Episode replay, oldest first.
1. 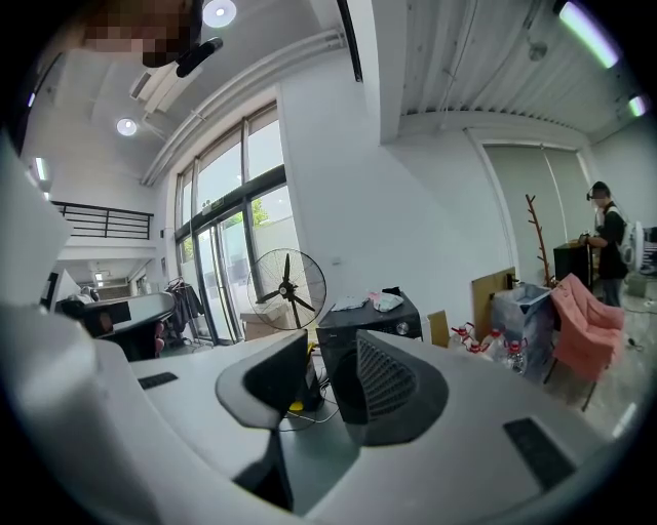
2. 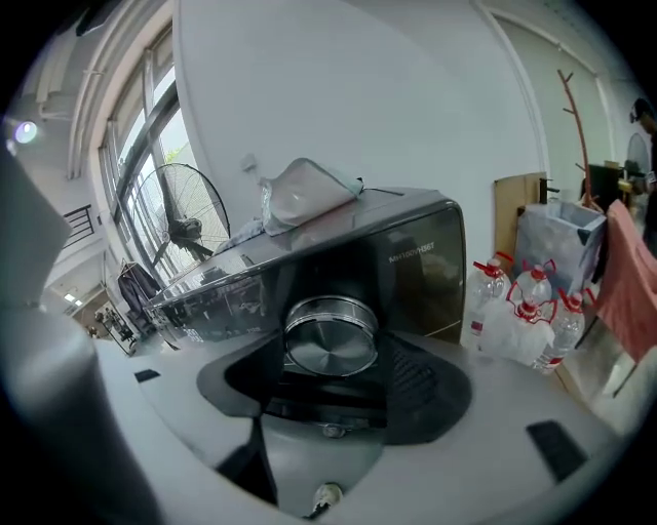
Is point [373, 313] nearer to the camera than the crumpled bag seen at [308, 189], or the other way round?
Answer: In the comparison between the crumpled bag seen at [308, 189] and point [373, 313], the closer to the camera is point [373, 313].
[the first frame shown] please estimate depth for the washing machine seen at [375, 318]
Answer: The camera depth at the washing machine seen at [375, 318] is 0.94 m.
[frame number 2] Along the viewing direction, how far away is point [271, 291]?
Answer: The camera is separated from point [271, 291] by 0.10 m.
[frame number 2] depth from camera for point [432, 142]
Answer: The camera is separated from point [432, 142] by 0.71 m.
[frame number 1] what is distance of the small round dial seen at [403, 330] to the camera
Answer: The distance between the lens and the small round dial seen at [403, 330] is 0.84 m.
